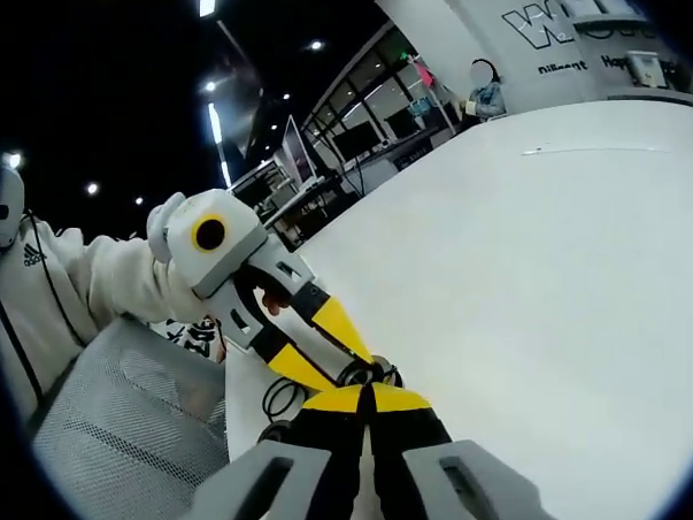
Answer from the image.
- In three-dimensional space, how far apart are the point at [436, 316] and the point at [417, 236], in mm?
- 146mm or so.
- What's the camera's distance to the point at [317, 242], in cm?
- The point at [317, 242] sits about 56.9cm away.
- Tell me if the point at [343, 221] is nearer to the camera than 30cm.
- No
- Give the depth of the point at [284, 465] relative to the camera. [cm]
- Approximately 4.7cm.
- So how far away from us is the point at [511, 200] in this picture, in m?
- About 0.225m from the camera.
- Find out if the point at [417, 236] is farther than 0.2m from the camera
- Yes
